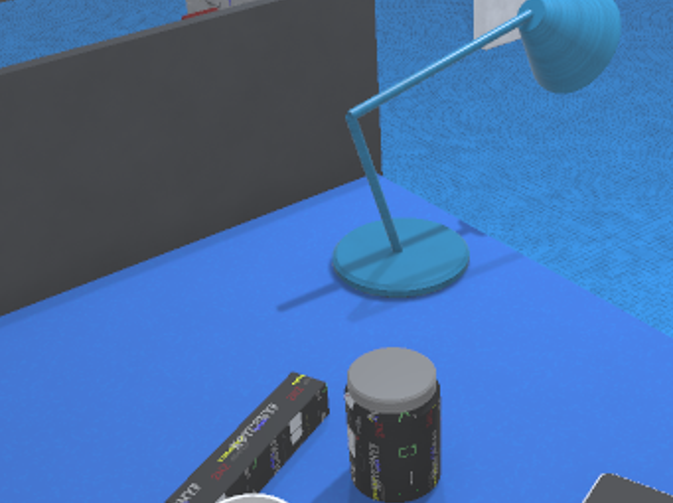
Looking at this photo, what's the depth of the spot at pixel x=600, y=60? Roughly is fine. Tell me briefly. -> 47 inches.
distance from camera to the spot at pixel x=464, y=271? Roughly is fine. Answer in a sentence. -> Its depth is about 47 inches.
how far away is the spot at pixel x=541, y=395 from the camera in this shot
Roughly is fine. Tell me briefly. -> 39 inches, roughly.
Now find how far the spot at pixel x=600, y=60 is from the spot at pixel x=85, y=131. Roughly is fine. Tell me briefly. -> About 24 inches.
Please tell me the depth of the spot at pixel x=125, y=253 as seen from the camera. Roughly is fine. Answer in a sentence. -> It's about 49 inches away.
